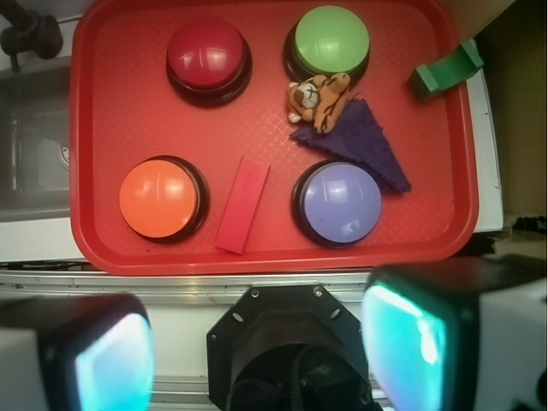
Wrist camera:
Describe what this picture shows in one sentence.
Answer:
A robot's wrist or gripper camera looks down at a red tray holding four round colored buttons, a small tiger toy, a piece of purple fabric, a red block and a green arch-shaped block, with a sink at the left.
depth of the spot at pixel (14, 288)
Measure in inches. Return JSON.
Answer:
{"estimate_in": 11.5}
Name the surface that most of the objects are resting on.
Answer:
A red tray.
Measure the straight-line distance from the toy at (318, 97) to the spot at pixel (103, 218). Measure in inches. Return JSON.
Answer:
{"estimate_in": 9.9}
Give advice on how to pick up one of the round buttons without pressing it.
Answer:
Grip it by the sides of its dark base and avoid pushing down on the domed top.
